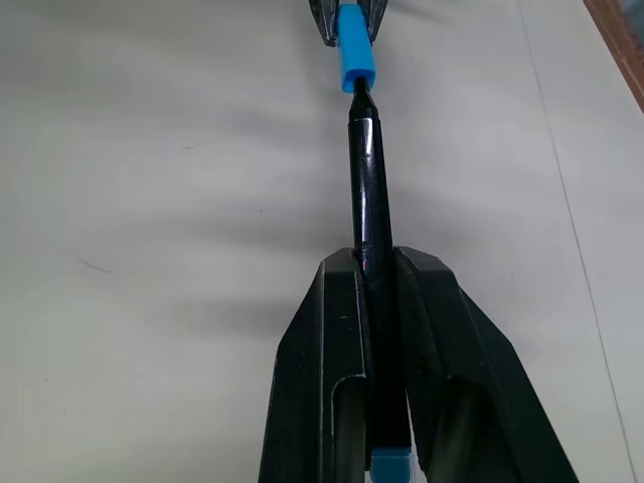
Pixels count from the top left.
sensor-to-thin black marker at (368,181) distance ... 9.8 cm
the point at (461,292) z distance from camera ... 7.0 cm
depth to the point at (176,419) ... 14.8 cm
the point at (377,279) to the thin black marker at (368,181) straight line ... 2.6 cm
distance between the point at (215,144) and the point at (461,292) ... 15.6 cm
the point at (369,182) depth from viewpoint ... 9.8 cm
